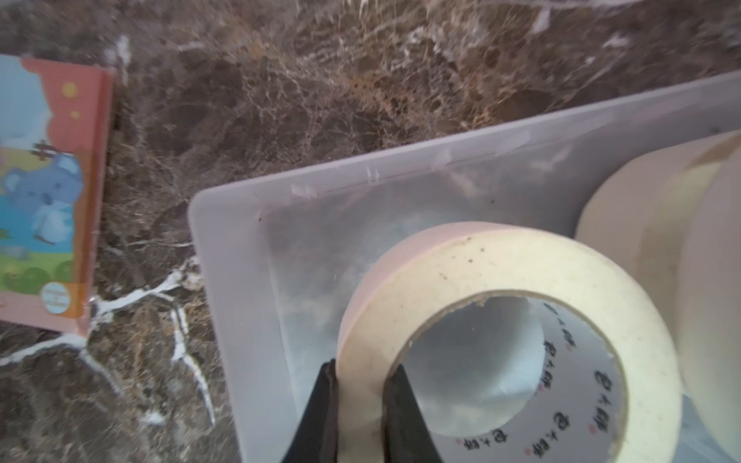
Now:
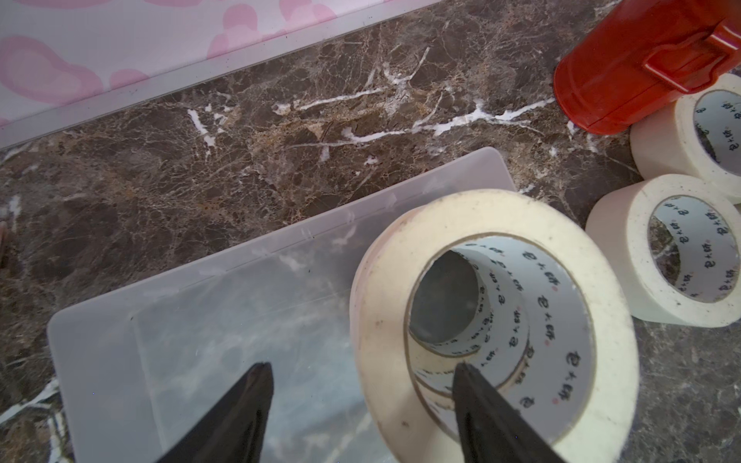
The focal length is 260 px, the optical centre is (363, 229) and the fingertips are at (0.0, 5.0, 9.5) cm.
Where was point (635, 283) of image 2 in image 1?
out of view
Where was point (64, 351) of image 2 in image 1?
[206, 240]
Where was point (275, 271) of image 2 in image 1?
[442, 192]
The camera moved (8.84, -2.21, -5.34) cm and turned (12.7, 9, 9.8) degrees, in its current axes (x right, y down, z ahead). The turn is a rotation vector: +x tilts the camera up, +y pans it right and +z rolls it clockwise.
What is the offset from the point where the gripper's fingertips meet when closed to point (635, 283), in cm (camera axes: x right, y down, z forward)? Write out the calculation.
Match in image 1: out of view, so can't triangulate
Depth ~ 19.8 cm
Right of the camera ~ 20.8 cm
Down from the camera ~ 3.8 cm
Offset = (right, down, depth) - fingertips = (20.8, 3.8, 19.8) - (0.0, 5.0, 9.5) = (20.8, -1.2, 10.3) cm
If I closed now, would that point be between the fingertips? no
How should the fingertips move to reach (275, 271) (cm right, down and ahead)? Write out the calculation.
Match in image 1: (442, 192)
Lens distortion: small
Without the rotation = (442, 192) rotated by (-12.7, -9, -9.8) degrees = (396, 241)
Parallax in x = 396 - 275 = 121 px
Pixels from centre = 396 - 363 = 33 px
Depth = (focal length * move right - pixels from centre * move ahead) / parallax = (260 * 8.84 - 33 * (-5.34)) / 121 = (2298.4 - (-176.22)) / 121 = 2474.62 / 121 = 20.5 cm
Right of the camera ~ -7.0 cm
Down from the camera ~ 3.0 cm
Offset = (right, down, depth) - fingertips = (-7.0, 3.0, 20.5) - (0.0, 5.0, 9.5) = (-7.0, -2.0, 11.0) cm
If I closed now, would that point be between the fingertips? no
